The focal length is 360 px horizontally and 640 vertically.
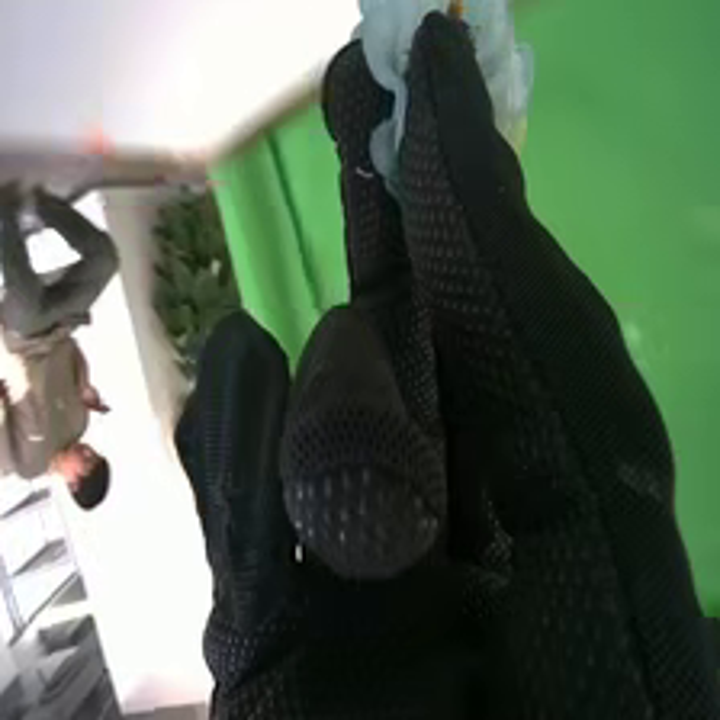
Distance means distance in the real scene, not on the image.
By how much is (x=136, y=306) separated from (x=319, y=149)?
1.986 meters

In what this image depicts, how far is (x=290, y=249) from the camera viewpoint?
126.2 centimetres

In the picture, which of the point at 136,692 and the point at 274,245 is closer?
the point at 274,245

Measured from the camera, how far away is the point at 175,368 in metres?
2.773

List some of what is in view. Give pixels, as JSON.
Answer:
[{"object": "pale bluish-white flower", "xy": [509, 78]}]

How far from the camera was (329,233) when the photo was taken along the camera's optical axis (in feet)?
4.003

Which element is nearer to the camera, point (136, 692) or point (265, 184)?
point (265, 184)

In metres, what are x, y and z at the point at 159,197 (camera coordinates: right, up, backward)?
(-1.535, 0.675, -2.710)

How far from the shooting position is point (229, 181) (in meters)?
1.223

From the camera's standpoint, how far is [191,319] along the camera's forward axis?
2.699 m

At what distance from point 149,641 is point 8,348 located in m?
1.692

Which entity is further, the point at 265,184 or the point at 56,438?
the point at 56,438

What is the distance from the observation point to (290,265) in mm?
1268

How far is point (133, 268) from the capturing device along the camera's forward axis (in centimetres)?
252.0

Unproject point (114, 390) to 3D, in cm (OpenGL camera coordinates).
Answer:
(-180.0, -13.5, -260.0)

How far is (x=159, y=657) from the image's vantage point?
2.894 m

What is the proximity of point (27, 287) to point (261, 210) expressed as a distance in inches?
51.67

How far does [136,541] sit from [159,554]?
185 mm
